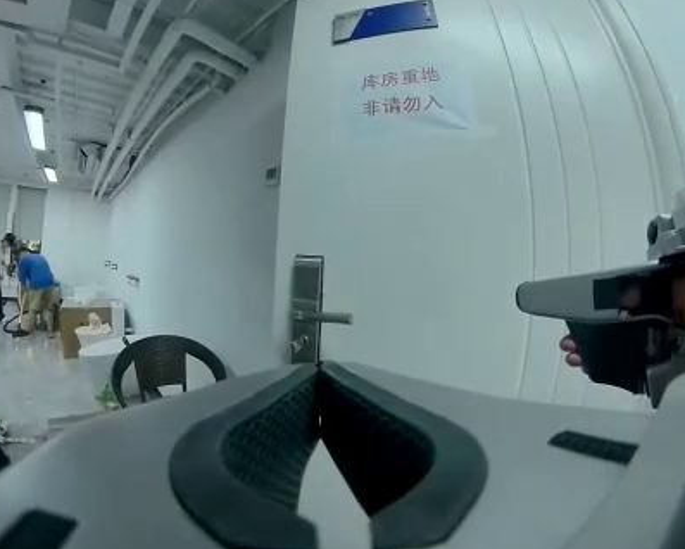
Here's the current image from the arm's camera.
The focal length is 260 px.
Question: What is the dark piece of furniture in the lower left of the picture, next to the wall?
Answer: It is a dark chair with a rounded back.

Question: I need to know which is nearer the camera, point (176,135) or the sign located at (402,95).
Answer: The sign located at (402,95).

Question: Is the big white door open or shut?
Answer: The white door looks shut.

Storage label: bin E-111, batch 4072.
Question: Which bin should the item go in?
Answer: It should go in bin E-111.

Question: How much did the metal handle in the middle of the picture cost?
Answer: I can't tell what the handle cost from the photo.

